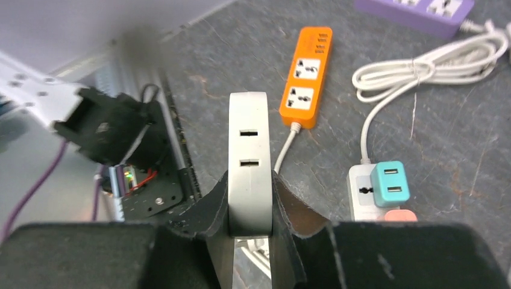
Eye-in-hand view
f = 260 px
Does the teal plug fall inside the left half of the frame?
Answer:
no
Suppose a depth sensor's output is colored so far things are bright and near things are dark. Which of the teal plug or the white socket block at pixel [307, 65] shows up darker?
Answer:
the teal plug
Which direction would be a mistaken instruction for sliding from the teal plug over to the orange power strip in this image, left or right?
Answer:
right
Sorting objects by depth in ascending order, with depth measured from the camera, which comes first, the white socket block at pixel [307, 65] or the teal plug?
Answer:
the teal plug
